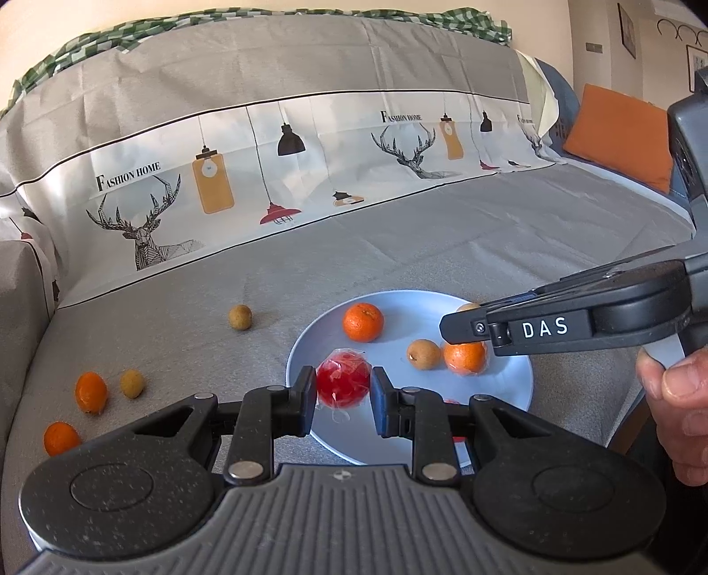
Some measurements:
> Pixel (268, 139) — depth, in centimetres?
That's 58.6 cm.
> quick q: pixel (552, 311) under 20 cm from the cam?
yes
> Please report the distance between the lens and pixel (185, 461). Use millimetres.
Depth: 59 mm.
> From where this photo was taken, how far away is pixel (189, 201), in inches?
About 21.6 in.
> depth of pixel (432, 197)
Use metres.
The camera is 0.631 m from pixel (432, 197).
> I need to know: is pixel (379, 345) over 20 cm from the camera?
yes
